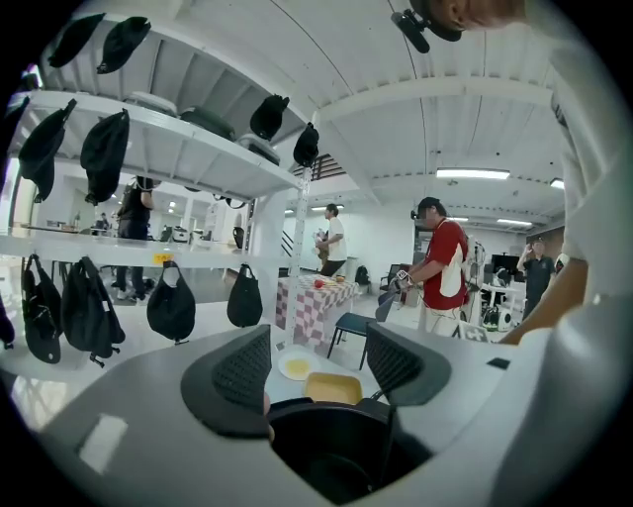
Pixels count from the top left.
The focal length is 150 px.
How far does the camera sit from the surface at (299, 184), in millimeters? 759 mm
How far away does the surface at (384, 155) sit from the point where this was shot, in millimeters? 2305 mm
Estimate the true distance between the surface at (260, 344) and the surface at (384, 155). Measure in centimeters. 310.0 cm
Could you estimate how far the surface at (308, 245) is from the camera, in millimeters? 4826 mm
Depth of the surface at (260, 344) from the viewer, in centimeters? 7.6 cm
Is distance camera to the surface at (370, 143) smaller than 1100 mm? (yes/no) No
